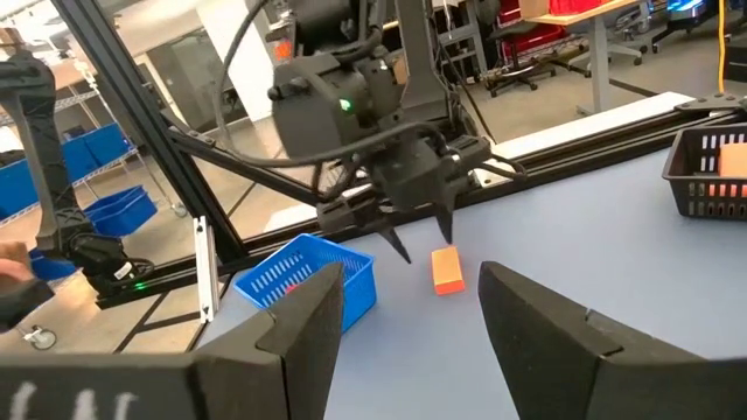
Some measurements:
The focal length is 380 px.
Compared with the fingertips, the block seen at (445, 257) sits off to the side by 2.7 inches right.
The camera sees the block seen at (445, 257) at a depth of 16.6 inches.
